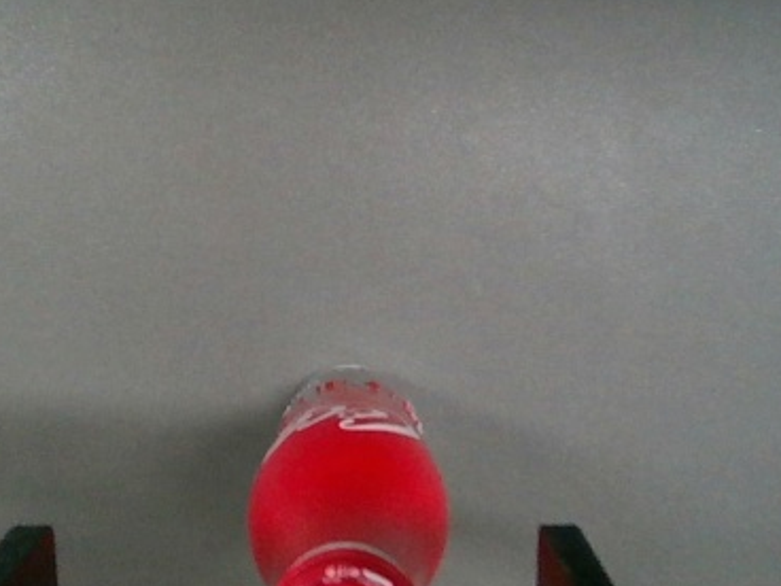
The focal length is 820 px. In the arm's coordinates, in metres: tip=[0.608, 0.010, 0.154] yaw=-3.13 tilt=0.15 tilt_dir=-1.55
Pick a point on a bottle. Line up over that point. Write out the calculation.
Bottle: pixel (349, 493)
Spot straight below the gripper: (287, 540)
Gap right in the image ≈ 0.012 m
Gap up in the image ≈ 0.003 m
Image right, in the arm's axes = (cos(yaw), sin(yaw)) = (cos(-3.13), sin(-3.13)) = (-1.000, -0.012)
Image up, in the arm's axes = (-sin(yaw), cos(yaw)) = (0.012, -1.000)
Move = gap right × image right + gap up × image up = 0.012 × (-1.000, -0.012) + 0.003 × (0.012, -1.000) = (-0.012, -0.003) m
Target = tip + move = (0.608, 0.010) + (-0.012, -0.003) = (0.596, 0.007) m
Distance to move = √((-0.012)² + (-0.003)²) = 0.012 m
Lined up before the move (within 0.02 m)? 0.012 < 0.02, so yes
